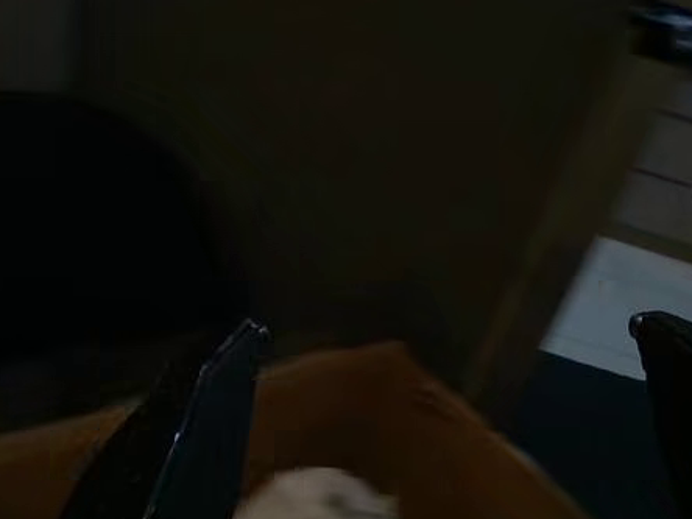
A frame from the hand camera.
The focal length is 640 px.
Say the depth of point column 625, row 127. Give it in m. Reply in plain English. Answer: The camera sees point column 625, row 127 at a depth of 0.530 m.
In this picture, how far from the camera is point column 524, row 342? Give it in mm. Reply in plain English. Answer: In camera coordinates, point column 524, row 342 has a depth of 632 mm.
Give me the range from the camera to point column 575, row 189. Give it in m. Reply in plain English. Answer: Point column 575, row 189 sits 0.562 m from the camera.
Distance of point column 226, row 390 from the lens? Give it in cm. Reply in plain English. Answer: The distance between the lens and point column 226, row 390 is 9.1 cm.
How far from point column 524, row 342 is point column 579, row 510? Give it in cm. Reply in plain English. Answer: Measured point to point, point column 579, row 510 and point column 524, row 342 are 24.3 cm apart.
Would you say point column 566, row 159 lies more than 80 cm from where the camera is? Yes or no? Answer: No
